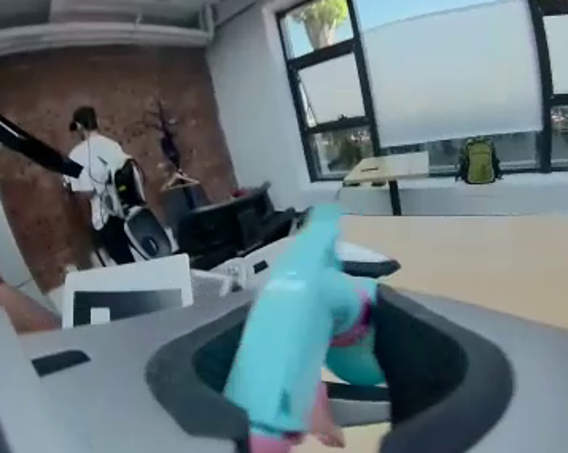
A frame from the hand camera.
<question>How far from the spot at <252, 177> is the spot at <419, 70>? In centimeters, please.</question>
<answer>Around 248.0 centimeters.</answer>
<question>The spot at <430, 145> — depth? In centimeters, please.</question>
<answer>Around 204.2 centimeters.</answer>
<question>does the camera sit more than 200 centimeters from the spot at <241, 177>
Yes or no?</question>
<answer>Yes.</answer>
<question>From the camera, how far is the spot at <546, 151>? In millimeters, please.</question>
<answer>Around 1320 millimeters.</answer>
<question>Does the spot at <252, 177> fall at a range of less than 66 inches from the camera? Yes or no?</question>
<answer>No.</answer>
